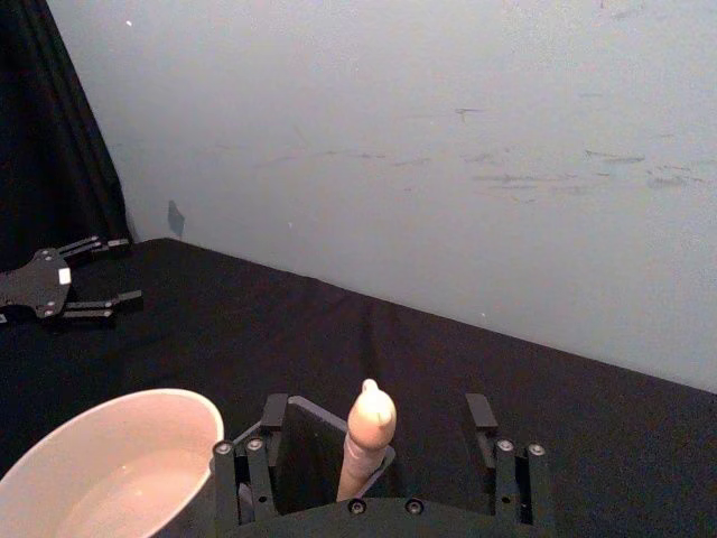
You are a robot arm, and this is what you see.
So how far away from us is the spot at (365, 510) in this picture?
(A) 18.2 centimetres (B) 9.9 centimetres
(B)
Estimate the camera's range to the spot at (622, 191).
(A) 33.8 centimetres (B) 17.3 centimetres
(A)
How far back from the lens is the spot at (636, 235)?
(A) 34.4 centimetres (B) 63.4 centimetres
(A)
Do you think the spot at (615, 252) or the spot at (44, 197) is closer to the camera?
(A) the spot at (44, 197) (B) the spot at (615, 252)
(B)
Is the spot at (612, 430) or is the spot at (467, 383) the farther one from the camera?
(A) the spot at (467, 383) (B) the spot at (612, 430)
(A)
How far would I have to move to get from the spot at (365, 510) to the spot at (615, 252) in a straight line?
(A) 73.6 centimetres (B) 34.1 centimetres (C) 15.8 centimetres
(B)
Please determine how far apart the spot at (612, 430) and the spot at (622, 191) are.
(A) 30.2 centimetres (B) 18.2 centimetres
(B)
